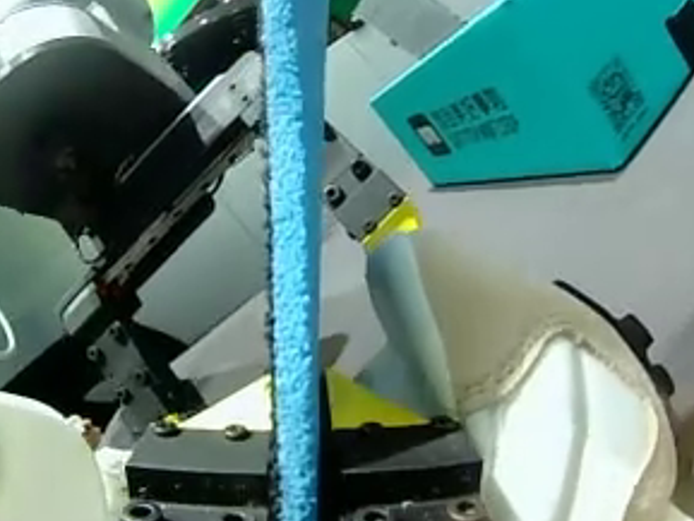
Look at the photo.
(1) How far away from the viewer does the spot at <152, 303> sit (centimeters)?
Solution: 248.8 centimeters.
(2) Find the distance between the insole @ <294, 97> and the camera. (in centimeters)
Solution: 6.6 centimeters.
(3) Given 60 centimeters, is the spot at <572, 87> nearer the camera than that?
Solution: Yes.
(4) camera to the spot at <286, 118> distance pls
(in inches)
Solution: 2.6 inches.
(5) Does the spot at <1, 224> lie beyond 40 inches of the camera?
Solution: Yes.
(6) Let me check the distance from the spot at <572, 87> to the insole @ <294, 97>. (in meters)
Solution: 0.298 meters.
